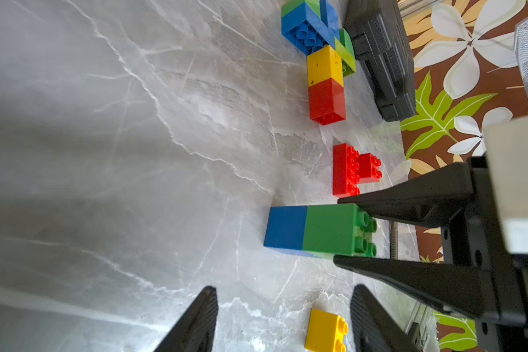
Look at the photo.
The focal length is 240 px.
(1) Which way and how far, horizontally and vertically, to line the fingers up with the square blue brick at pixel column 329, row 16, in cm? Return JSON. Positive means right and up.
Solution: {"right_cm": 5.5, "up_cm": 10.9}
(2) How much farther forward along the tool axis is the square blue brick at pixel column 329, row 16 than the fingertips, in cm? Return JSON.
Solution: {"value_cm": 27.0}
(3) Camera view: the green brick at pixel column 341, row 227 left or right of the gripper? Return JSON.
Solution: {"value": "right"}
(4) how far is the green brick at pixel column 341, row 227 in front of gripper along the direction its pointing
[cm] Return JSON.
Solution: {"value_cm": 6.1}
